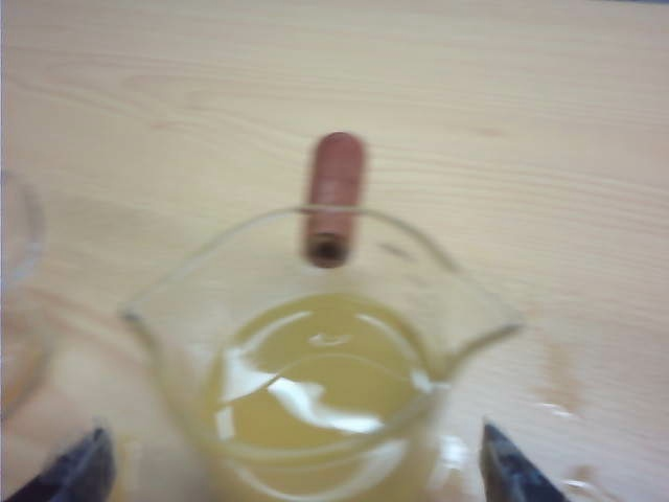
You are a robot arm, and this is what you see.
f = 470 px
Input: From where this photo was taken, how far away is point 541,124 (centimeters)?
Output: Approximately 23.0 cm.
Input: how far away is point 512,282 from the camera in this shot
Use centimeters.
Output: Approximately 16.2 cm.
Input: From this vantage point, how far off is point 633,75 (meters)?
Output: Approximately 0.259 m.
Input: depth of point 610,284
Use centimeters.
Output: Approximately 15.9 cm.
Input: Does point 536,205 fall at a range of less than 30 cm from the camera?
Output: Yep.
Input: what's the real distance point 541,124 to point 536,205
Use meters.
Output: Approximately 0.062 m.
